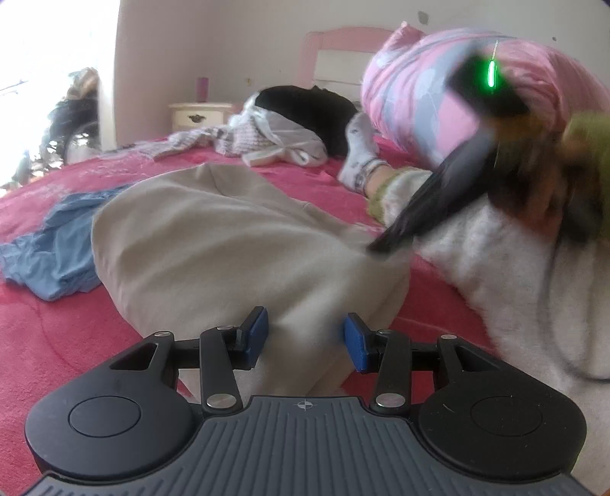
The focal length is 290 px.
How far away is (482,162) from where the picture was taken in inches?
5.31

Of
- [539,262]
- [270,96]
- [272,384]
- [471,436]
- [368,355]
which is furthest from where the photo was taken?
[270,96]

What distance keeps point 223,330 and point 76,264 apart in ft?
0.81

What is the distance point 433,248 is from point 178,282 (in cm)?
28.0

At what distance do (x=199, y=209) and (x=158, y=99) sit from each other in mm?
1787

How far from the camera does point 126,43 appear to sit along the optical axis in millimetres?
1095

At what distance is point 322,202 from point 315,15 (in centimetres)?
146.6

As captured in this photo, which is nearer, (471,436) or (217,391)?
(471,436)

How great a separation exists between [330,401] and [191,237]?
0.502ft

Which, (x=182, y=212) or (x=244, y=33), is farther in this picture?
(x=244, y=33)

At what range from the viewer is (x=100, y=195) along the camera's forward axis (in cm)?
32.3

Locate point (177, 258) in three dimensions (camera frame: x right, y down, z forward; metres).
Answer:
(-0.084, 0.004, 0.172)

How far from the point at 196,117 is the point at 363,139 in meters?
1.23

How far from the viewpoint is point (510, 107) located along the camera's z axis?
4.66 inches

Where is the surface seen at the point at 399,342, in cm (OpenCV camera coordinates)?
(3.1, 3.1, 9.3)

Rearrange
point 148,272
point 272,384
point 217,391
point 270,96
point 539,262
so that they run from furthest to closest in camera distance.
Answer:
1. point 270,96
2. point 539,262
3. point 148,272
4. point 272,384
5. point 217,391

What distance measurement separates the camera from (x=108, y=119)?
1.33 meters

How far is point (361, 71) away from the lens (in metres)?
1.23

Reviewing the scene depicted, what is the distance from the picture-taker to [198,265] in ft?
0.56

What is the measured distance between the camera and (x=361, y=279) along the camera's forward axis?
17.1 cm

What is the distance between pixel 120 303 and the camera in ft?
0.54

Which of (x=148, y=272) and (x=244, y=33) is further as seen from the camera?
(x=244, y=33)

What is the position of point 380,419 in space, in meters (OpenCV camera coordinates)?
(0.017, 0.039, 0.056)
